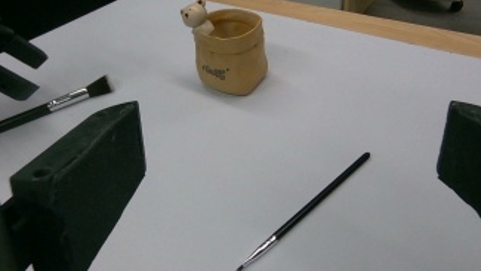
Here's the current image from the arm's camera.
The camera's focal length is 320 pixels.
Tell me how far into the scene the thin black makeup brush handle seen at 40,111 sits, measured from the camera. It's about 376 mm away.
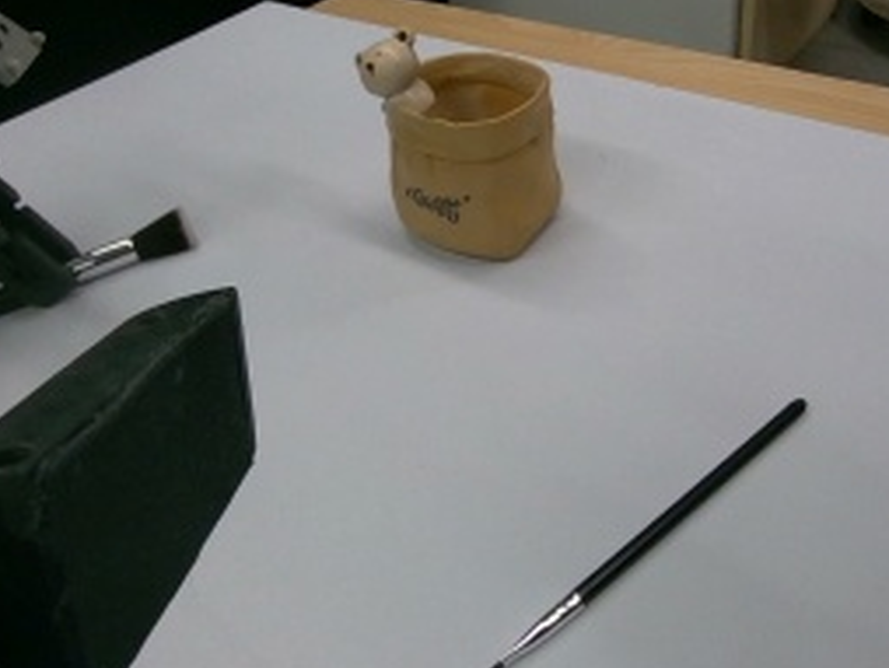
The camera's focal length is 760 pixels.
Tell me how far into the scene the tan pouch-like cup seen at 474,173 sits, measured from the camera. It's about 338 mm away.
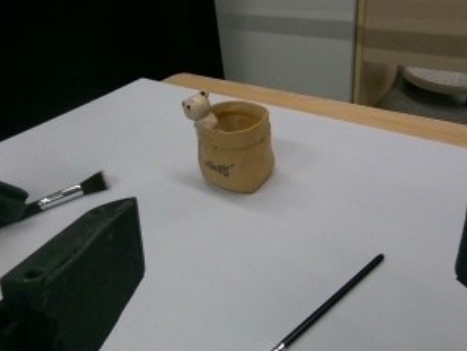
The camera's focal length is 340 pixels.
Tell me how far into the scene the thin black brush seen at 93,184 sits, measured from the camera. It's about 396 mm away.
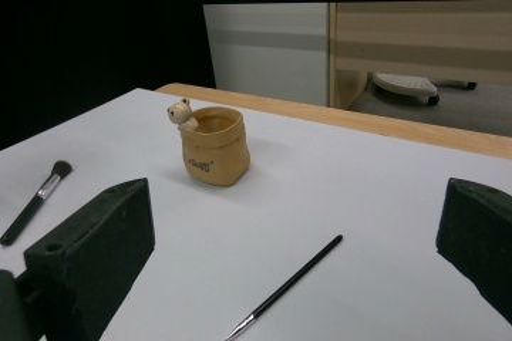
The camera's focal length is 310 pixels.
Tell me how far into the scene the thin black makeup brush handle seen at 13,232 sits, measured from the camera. It's about 344 mm away.
